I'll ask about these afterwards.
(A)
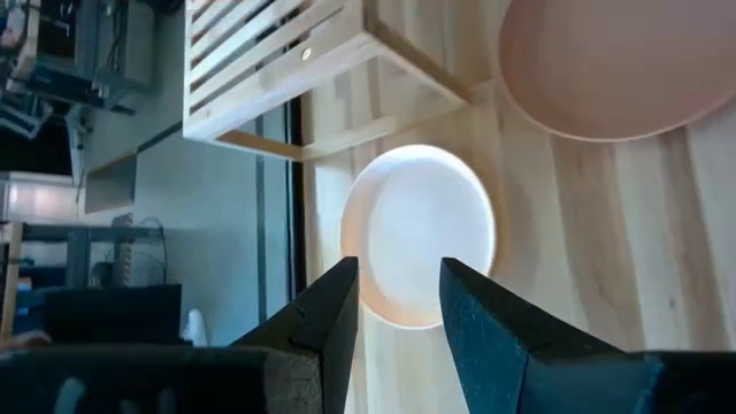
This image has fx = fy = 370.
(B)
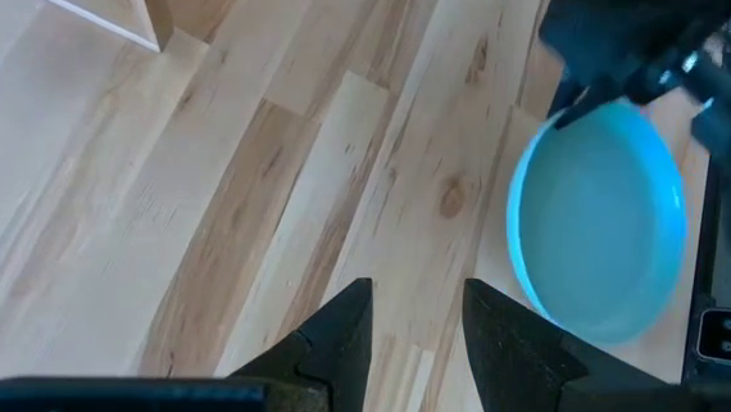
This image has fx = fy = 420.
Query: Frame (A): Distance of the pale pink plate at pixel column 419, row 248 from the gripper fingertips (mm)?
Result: 286
